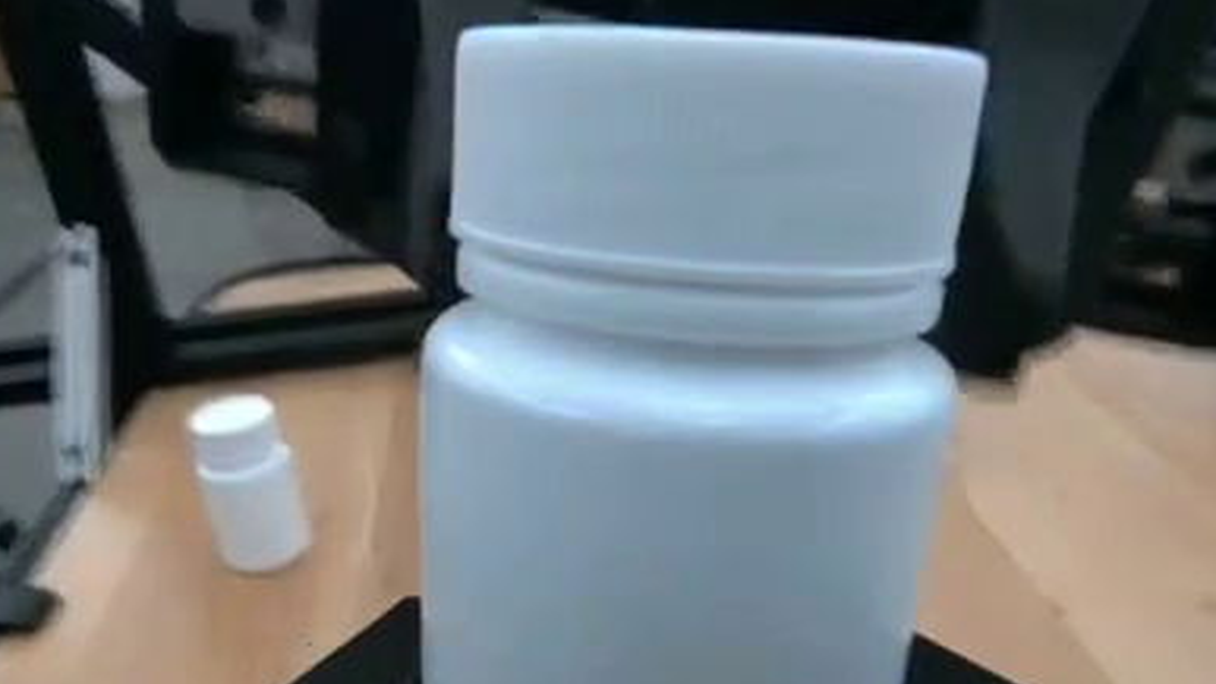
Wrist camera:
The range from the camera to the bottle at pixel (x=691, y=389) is 2.6 inches.
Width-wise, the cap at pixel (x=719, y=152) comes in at 0.5 inches.
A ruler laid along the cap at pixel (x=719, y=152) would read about 1.4 inches.
